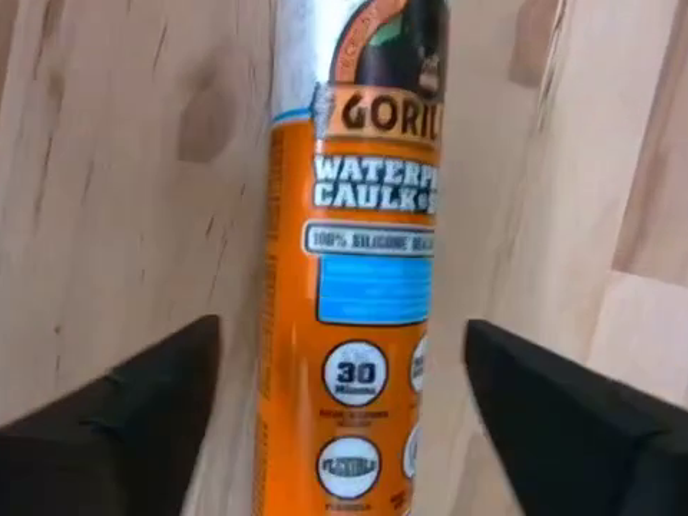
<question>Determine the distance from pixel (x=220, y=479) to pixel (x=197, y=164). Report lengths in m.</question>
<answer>about 0.121 m</answer>
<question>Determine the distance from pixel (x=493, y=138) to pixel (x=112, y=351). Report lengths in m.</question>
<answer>about 0.169 m</answer>
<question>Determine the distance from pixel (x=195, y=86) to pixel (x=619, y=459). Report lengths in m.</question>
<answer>about 0.165 m</answer>
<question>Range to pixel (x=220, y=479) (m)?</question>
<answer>about 0.174 m</answer>
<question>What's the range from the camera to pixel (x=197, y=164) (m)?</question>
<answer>about 0.169 m</answer>
